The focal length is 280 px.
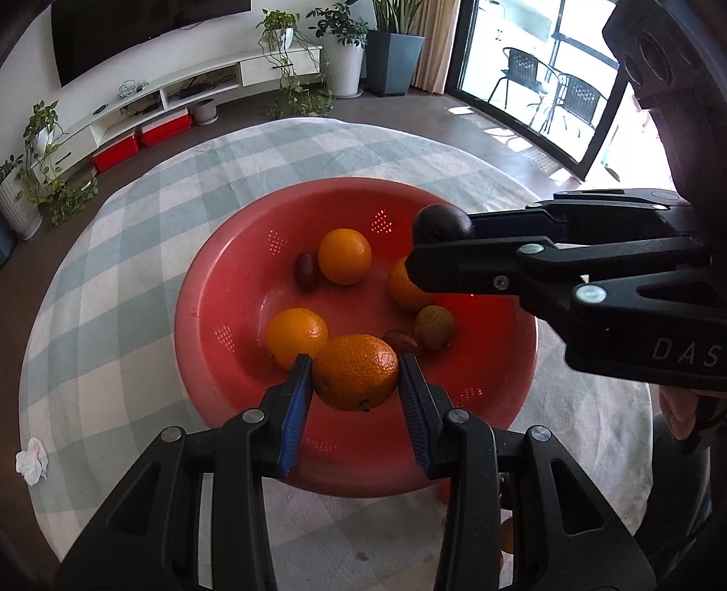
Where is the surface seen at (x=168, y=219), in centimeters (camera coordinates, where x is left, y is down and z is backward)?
(20.6, -7.8, -25.3)

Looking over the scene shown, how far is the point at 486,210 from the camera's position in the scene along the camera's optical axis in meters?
0.281

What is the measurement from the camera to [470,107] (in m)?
2.040

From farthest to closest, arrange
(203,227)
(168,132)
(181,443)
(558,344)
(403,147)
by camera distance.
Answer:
(168,132), (403,147), (203,227), (558,344), (181,443)

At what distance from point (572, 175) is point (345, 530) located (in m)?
2.462

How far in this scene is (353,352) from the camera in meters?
0.105

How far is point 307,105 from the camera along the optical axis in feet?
4.748

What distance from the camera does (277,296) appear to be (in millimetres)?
209

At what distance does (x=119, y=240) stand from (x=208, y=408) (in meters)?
0.266

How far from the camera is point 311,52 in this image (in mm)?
1478

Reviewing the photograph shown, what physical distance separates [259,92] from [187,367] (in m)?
2.379

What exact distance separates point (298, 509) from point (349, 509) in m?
0.031

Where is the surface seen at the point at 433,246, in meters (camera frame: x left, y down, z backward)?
(-0.028, -0.016, -0.097)

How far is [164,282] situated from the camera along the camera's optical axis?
21.0 cm

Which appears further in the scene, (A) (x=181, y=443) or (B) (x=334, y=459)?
(B) (x=334, y=459)

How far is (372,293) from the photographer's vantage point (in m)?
0.221

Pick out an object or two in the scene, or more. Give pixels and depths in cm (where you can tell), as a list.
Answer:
- red bowl [204, 291]: 14.9 cm
- dark plum [438, 224]: 10.4 cm
- checked cloth [113, 255]
- crumpled white tissue [32, 460]
- greenish-brown fruit [435, 321]: 18.5 cm
- orange [355, 373]: 10.1 cm

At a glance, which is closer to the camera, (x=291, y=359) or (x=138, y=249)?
(x=291, y=359)
